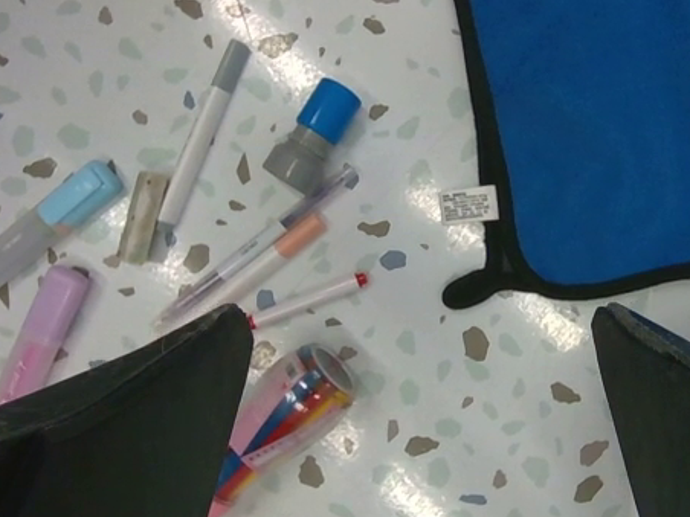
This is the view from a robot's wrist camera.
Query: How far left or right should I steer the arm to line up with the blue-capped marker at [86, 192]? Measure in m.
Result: Left 0.196 m.
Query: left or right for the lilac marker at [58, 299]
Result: Left.
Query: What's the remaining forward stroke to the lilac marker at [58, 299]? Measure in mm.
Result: 114 mm.
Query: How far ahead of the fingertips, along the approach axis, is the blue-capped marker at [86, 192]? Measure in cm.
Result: 16.1 cm.
